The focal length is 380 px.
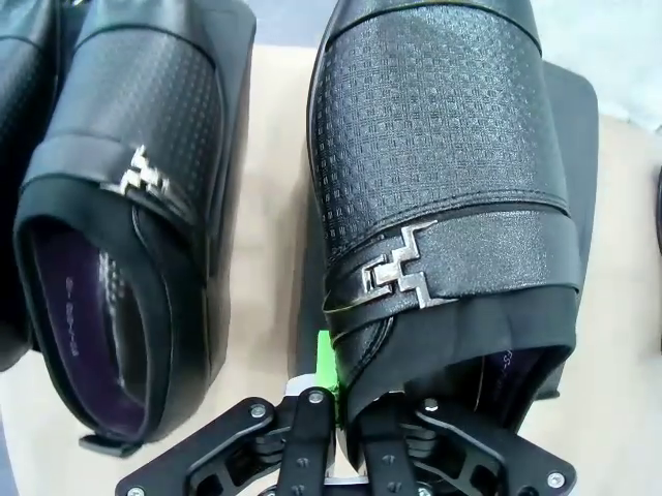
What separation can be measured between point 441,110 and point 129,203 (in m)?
0.12

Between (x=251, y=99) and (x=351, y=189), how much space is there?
0.24 metres

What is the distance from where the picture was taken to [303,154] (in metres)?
0.30

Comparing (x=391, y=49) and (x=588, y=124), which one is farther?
(x=588, y=124)

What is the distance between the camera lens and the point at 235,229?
0.29 metres

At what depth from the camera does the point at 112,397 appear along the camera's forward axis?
0.510 feet

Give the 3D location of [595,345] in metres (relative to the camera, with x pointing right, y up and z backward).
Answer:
(0.287, -0.103, -0.324)

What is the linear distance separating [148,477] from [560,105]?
300 millimetres

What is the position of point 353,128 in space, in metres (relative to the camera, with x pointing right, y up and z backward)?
(0.007, 0.036, -0.106)

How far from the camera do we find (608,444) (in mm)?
315

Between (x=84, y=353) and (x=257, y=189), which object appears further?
(x=257, y=189)

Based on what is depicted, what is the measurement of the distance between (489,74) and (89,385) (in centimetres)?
21.0

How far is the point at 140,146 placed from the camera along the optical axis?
0.14 meters

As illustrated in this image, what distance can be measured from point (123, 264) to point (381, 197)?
97 mm

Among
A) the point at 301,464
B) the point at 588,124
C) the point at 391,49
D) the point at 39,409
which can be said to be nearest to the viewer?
the point at 301,464

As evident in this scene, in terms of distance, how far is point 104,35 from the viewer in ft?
0.48

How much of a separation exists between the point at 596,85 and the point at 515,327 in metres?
0.44

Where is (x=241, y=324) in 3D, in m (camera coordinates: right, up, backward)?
(-0.071, -0.059, -0.290)

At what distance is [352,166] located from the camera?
0.10m

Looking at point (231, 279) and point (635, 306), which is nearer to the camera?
point (231, 279)

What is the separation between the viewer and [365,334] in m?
0.10

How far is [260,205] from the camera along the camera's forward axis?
11.82 inches

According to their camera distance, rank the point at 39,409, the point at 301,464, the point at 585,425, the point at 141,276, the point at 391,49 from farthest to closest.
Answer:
the point at 585,425 → the point at 39,409 → the point at 141,276 → the point at 391,49 → the point at 301,464
